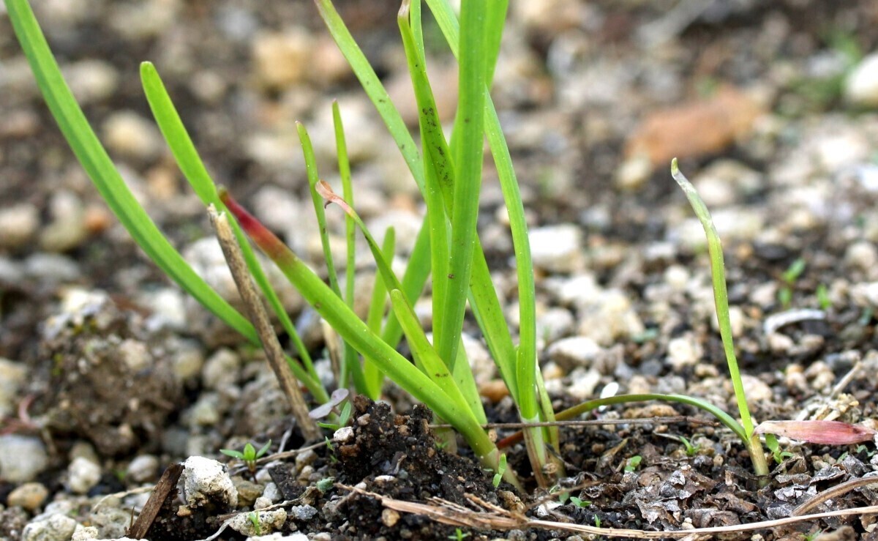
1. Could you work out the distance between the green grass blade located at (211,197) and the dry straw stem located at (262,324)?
0.03 meters
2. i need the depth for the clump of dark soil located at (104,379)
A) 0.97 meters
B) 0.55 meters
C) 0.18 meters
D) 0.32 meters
D)
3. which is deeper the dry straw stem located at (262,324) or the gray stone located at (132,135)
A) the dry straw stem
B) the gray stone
B)
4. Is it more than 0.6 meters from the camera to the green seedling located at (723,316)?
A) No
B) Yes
A)
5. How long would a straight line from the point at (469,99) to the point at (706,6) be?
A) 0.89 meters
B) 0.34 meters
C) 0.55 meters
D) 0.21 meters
B)
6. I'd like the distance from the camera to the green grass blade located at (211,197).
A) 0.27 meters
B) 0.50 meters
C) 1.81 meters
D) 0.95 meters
A)
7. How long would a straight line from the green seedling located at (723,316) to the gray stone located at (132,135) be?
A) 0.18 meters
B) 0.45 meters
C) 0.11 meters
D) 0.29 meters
D)
